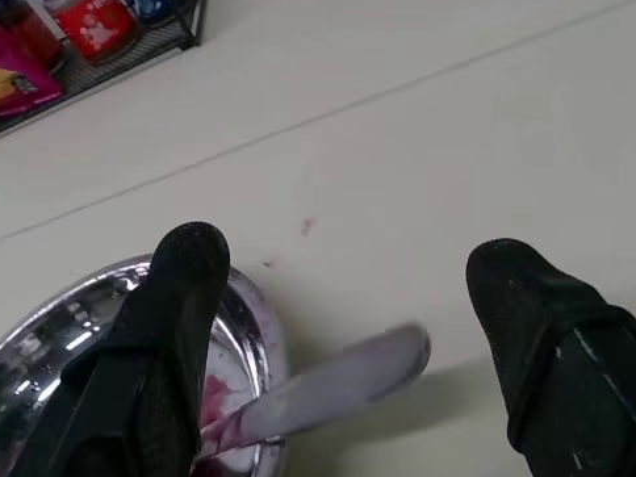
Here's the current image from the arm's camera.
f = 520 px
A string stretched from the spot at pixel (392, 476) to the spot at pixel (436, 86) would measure 18.0 centimeters.
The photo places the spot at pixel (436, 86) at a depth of 24.7 centimeters.
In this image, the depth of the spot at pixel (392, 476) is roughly 13.1 centimeters.
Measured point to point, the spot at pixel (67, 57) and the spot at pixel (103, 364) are 53.2 centimeters apart.
